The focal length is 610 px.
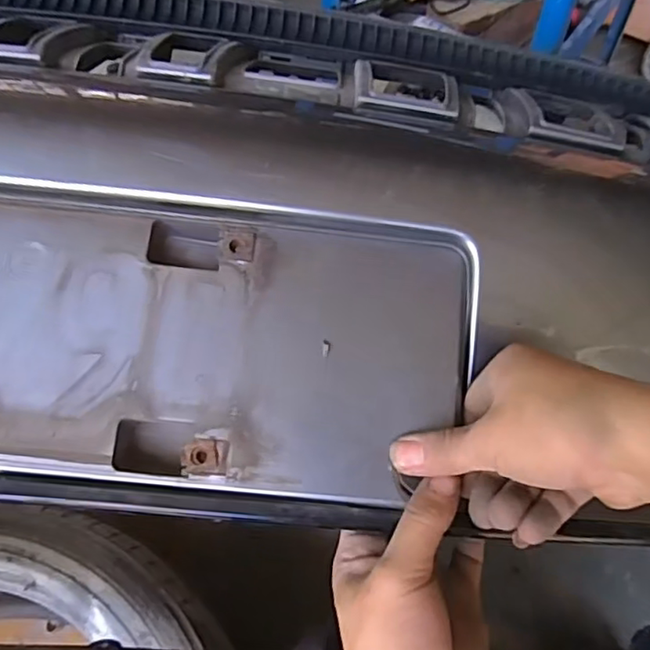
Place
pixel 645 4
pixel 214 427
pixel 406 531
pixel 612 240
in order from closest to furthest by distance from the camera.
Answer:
pixel 406 531 → pixel 214 427 → pixel 612 240 → pixel 645 4

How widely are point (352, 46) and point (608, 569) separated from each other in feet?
2.695

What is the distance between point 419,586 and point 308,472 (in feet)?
0.262

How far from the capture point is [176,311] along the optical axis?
0.341 metres

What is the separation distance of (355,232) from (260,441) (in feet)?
0.414

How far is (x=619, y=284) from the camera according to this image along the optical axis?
681 mm

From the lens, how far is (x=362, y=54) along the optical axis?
0.462 meters

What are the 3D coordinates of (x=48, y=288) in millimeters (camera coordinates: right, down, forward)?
(-152, -21, 345)

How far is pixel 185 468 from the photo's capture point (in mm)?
329

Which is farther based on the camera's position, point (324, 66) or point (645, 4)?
point (645, 4)

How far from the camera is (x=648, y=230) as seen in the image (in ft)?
2.097

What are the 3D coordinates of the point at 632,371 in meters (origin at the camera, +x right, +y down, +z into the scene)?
(0.346, 0.052, 0.678)

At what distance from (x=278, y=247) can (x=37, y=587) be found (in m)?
0.508

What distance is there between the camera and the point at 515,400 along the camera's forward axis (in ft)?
0.910

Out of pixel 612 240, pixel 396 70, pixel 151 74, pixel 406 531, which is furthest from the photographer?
pixel 612 240

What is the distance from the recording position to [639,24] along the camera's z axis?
149.4 centimetres

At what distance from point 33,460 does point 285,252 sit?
0.564ft

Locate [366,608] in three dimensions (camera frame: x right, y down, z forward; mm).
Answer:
(20, 129, 288)

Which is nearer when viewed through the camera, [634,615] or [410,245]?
[410,245]

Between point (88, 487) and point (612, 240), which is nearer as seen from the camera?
point (88, 487)

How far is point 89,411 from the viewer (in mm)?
336

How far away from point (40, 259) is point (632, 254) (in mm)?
592

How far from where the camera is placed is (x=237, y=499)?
32.3 centimetres
